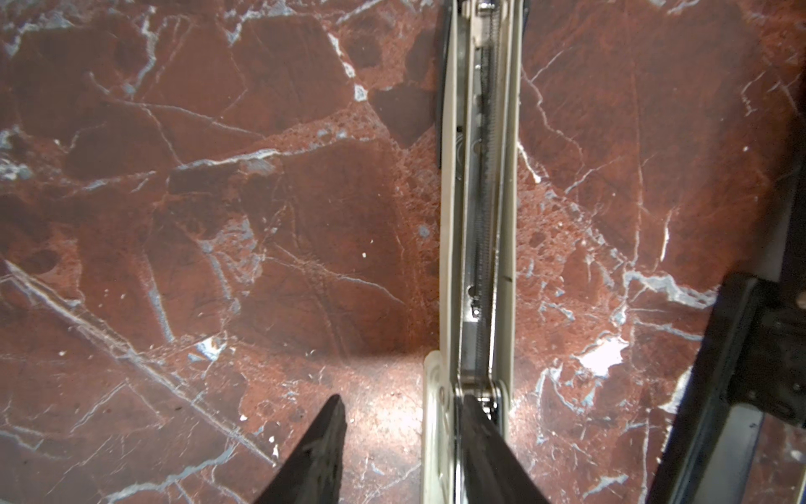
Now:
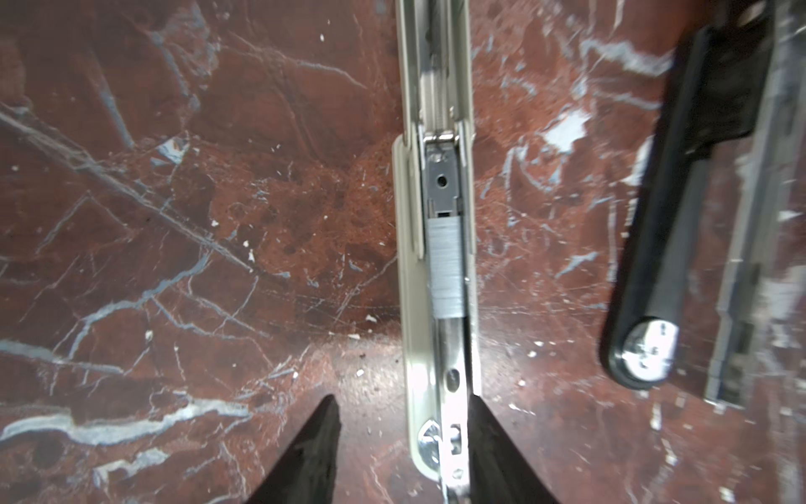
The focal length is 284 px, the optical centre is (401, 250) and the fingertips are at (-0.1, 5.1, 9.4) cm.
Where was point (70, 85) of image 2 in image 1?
[122, 283]
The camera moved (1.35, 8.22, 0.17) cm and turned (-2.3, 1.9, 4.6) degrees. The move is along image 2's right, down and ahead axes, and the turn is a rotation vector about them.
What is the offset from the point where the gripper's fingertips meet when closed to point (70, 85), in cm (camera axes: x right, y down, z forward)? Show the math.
Same point in image 1: (122, 283)
Lens distortion: small
Corrected for the turn = (122, 283) rotated by (2.3, -1.9, -4.6) degrees = (108, 296)
Disparity in y = 296 − 85 = 211 px
Pixels from centre = 296 − 250 = 46 px
Depth = (focal length × move down − pixels from centre × move ahead) / disparity = (284 × 8.22 − 46 × 0.17) / 211 = (2334.48 − 7.82) / 211 = 2326.66 / 211 = 11.0 cm
Right of the camera ≈ -12.9 cm
Down from the camera ≈ -6.0 cm
From the fingertips = (right, down, depth) − fingertips = (-12.9, -6.0, 11.0) − (-0.1, 5.1, 9.4) = (-12.8, -11.1, 1.6) cm
Would closing now pinch that exact spot? no
